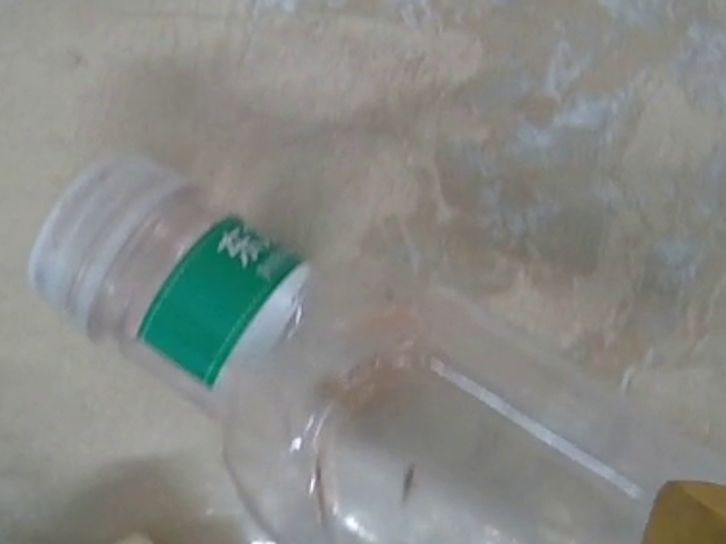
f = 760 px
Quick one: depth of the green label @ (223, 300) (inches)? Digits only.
5.7
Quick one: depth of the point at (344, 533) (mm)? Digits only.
199
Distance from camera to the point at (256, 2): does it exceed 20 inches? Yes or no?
no
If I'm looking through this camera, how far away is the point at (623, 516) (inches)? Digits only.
7.7
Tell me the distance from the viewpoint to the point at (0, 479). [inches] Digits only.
7.9
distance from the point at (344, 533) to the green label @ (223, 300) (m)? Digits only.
0.085
